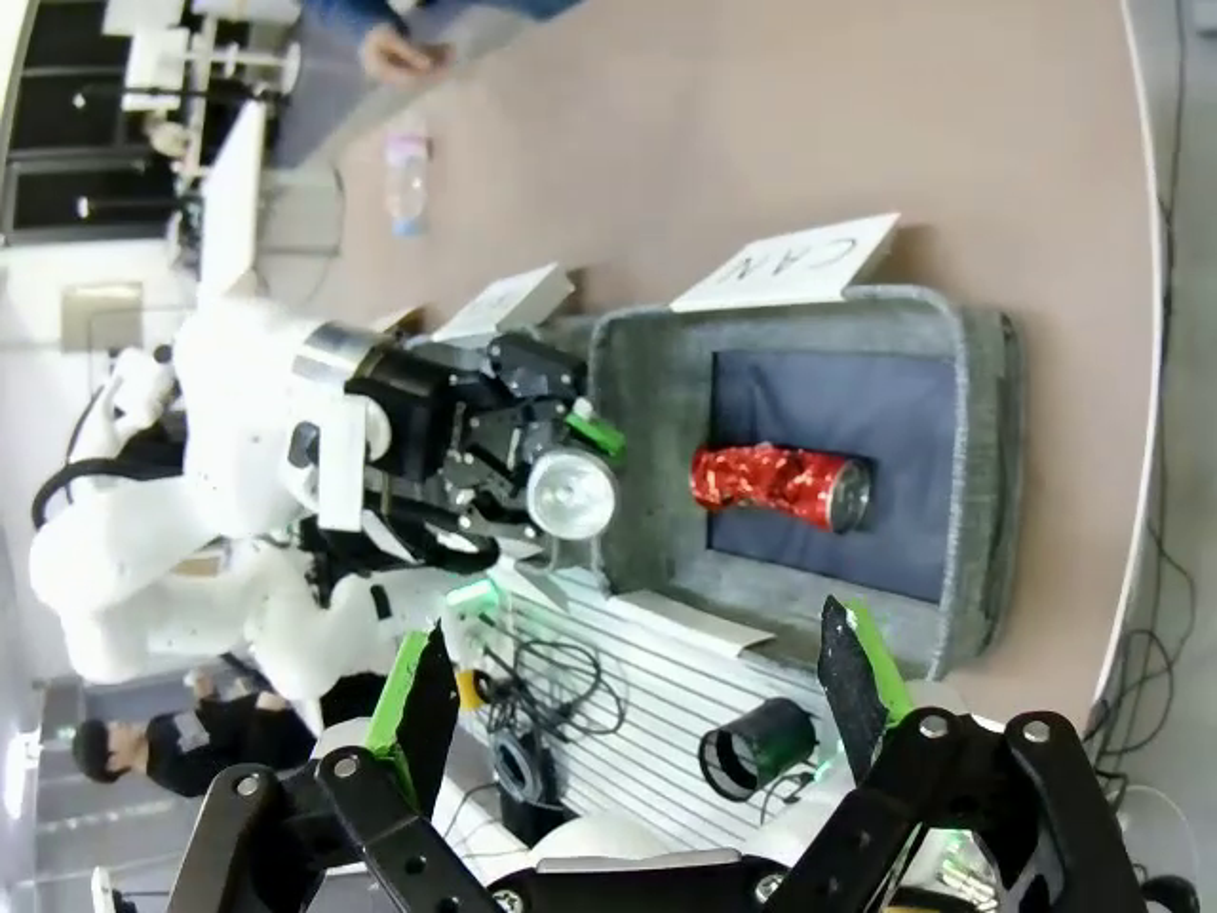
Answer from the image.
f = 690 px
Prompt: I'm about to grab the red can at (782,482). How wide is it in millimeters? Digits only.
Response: 42

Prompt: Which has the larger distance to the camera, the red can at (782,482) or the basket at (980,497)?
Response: red can

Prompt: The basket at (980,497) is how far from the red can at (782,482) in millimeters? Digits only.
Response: 152

